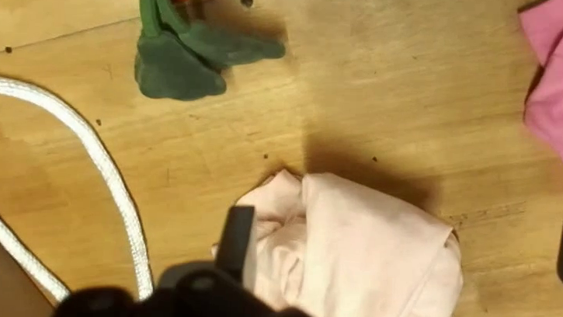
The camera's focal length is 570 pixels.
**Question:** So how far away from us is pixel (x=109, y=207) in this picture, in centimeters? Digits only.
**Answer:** 54.0

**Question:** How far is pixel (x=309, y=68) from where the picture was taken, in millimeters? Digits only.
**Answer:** 443

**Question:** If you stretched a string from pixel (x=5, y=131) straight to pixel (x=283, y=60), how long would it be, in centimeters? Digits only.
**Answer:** 25.4

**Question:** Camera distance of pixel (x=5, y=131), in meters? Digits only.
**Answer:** 0.503

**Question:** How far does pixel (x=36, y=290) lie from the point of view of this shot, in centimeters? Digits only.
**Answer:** 60.5

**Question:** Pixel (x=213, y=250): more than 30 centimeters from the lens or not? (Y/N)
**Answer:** Y

